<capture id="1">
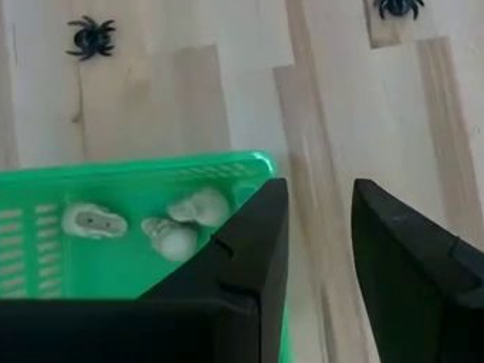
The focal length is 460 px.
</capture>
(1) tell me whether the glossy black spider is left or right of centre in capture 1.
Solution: Left
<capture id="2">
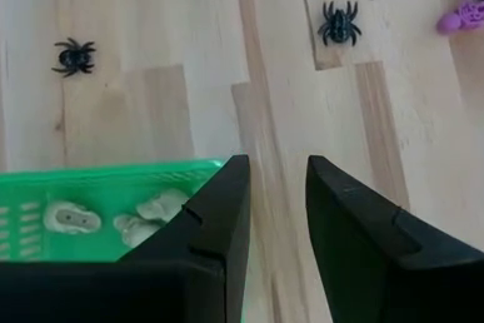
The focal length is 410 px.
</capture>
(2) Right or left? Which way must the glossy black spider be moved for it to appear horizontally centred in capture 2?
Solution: Left
